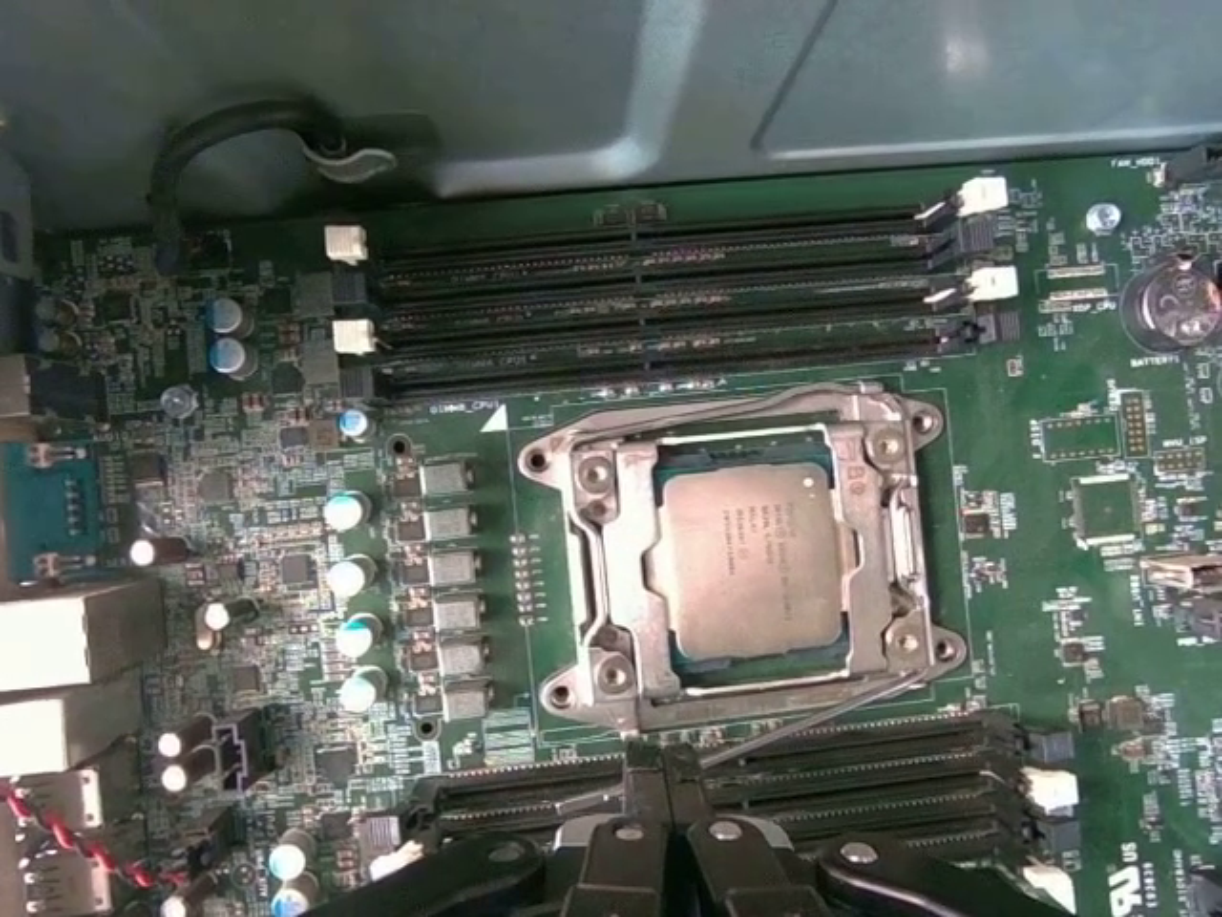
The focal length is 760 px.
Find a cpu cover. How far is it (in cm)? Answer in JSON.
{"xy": [610, 554], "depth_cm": 17.4}
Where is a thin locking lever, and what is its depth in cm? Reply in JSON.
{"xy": [812, 719], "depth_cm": 18.0}
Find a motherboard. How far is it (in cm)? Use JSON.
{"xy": [230, 554], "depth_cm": 17.5}
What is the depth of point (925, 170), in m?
0.18
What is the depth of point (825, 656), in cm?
17.8
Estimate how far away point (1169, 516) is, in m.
0.19
